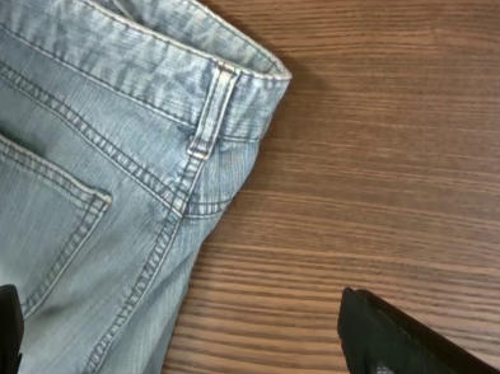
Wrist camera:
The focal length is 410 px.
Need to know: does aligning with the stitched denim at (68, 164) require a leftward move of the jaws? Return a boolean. True
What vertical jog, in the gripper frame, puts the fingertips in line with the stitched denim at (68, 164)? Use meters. 0.038 m down
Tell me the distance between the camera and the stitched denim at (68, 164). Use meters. 0.249 m
